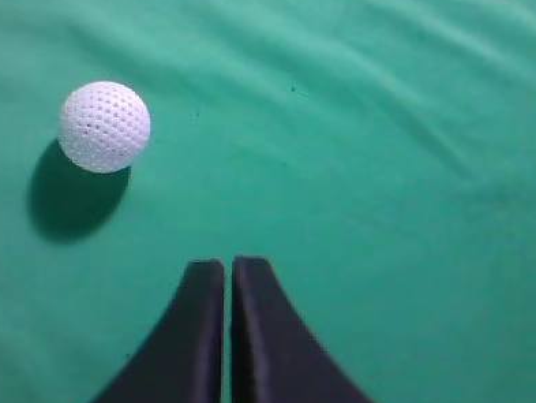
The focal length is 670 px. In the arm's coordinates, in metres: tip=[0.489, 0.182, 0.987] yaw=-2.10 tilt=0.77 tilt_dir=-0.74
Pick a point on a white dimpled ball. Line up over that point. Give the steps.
White dimpled ball: at (104, 135)
Spot straight below the gripper: (141, 365)
Offset right in the image ≈ -0.024 m
Offset up in the image ≈ 0.087 m
Image right, in the arm's axes = (cos(yaw), sin(yaw)) = (cos(-2.10), sin(-2.10)) = (-0.505, -0.863)
Image up, in the arm's axes = (-sin(yaw), cos(yaw)) = (0.863, -0.505)
Move = offset right · image right + offset up · image up = -0.024 · (-0.505, -0.863) + 0.087 · (0.863, -0.505) = (0.087, -0.023) m
Goal = tip + move = (0.489, 0.182) + (0.087, -0.023) = (0.576, 0.159) m
Length of the move = √(0.087² + (-0.023)²) = 0.090 m
Lined up before the move (within 0.02 m)? 0.090 ≥ 0.02, so no
